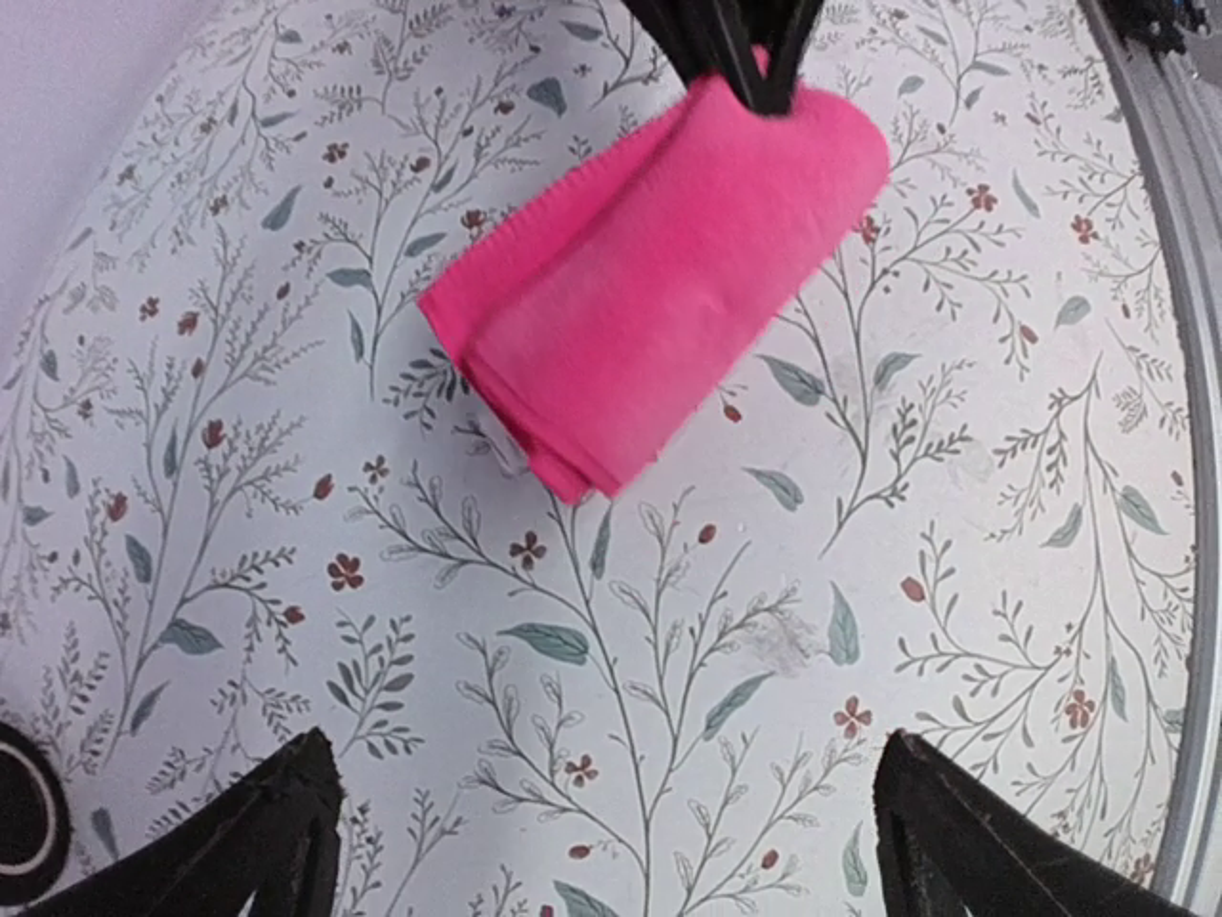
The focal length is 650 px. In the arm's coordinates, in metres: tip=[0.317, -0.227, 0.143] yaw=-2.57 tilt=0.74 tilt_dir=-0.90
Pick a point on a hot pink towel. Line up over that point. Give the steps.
Hot pink towel: pixel (604, 310)
Spot straight below the gripper: (643, 699)
Gap right in the picture ≈ -0.006 m
Gap up in the picture ≈ 0.109 m
Picture right, in the arm's axes = (cos(yaw), sin(yaw)) = (cos(-2.57), sin(-2.57)) = (-0.841, -0.541)
Picture up, in the arm's axes = (-sin(yaw), cos(yaw)) = (0.541, -0.841)
Move = gap right · picture right + gap up · picture up = -0.006 · (-0.841, -0.541) + 0.109 · (0.541, -0.841) = (0.064, -0.088) m
New position = tip + move = (0.317, -0.227) + (0.064, -0.088) = (0.381, -0.315) m
Distance to move = √(0.064² + (-0.088)²) = 0.109 m
Already lined up (within 0.02 m)? 0.109 ≥ 0.02, so no
